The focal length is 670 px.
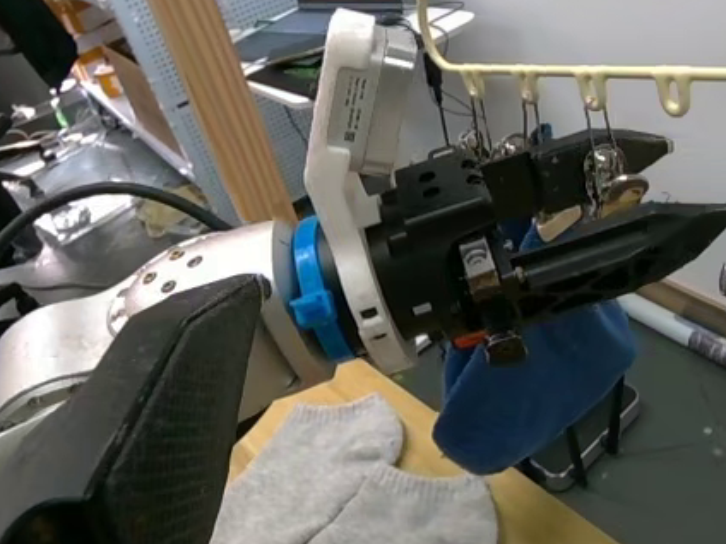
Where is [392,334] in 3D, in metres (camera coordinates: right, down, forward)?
(0.010, 0.019, 0.207)

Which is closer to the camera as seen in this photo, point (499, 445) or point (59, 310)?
point (59, 310)

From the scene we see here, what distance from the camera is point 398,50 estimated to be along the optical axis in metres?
0.192

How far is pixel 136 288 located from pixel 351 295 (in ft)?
0.238

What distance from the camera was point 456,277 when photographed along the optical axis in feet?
0.671

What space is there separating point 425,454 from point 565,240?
26.7 centimetres

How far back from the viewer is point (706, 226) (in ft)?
0.626

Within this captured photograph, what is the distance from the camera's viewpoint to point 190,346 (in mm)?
81

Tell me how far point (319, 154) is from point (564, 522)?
0.937ft

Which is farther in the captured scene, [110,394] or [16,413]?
[16,413]

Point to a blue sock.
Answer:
(531, 384)

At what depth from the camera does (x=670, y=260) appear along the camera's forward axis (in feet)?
0.644

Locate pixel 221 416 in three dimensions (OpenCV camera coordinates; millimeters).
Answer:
(-18, 19, 91)

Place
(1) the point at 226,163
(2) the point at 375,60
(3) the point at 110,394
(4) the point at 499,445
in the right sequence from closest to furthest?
(3) the point at 110,394 → (2) the point at 375,60 → (4) the point at 499,445 → (1) the point at 226,163

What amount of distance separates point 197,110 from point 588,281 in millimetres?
391

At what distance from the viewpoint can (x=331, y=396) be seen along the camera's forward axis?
49.8 centimetres

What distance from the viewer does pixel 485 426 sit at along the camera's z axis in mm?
328

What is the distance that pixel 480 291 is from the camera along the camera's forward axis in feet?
0.634
